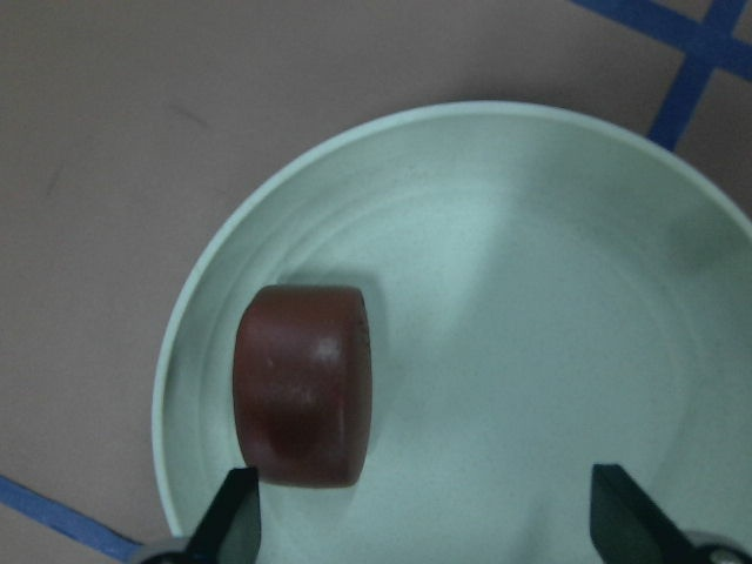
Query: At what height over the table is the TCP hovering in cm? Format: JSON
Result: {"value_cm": 2.9}
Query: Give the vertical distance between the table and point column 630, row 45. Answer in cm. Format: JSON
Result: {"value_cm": 0.0}
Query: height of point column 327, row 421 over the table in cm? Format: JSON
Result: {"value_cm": 4.1}
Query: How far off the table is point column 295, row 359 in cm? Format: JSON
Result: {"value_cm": 4.0}
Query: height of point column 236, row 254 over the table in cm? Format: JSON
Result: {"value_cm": 2.1}
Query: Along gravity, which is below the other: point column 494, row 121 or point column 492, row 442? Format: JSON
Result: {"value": "point column 492, row 442"}
